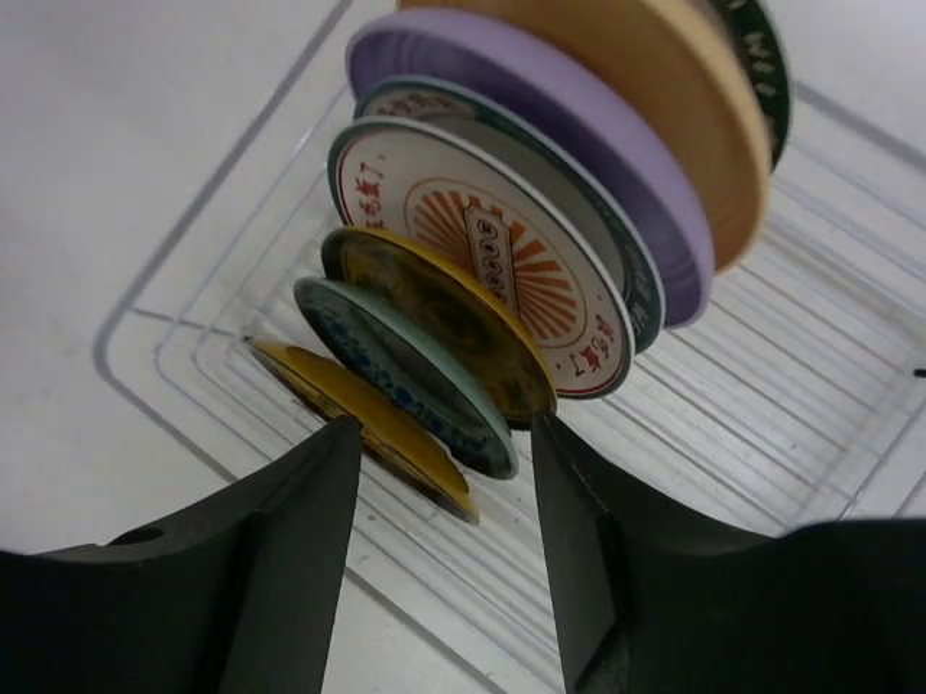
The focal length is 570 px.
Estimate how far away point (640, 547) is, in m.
0.065
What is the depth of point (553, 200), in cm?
22.1
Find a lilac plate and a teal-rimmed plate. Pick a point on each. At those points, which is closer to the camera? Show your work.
Lilac plate: pixel (473, 51), depth ≈ 18.9 cm
Teal-rimmed plate: pixel (374, 340), depth ≈ 34.5 cm
Comparison: 18.9 < 34.5
Closer to the camera: lilac plate
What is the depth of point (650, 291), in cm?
23.2
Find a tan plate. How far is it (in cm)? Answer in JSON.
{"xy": [660, 54], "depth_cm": 19.6}
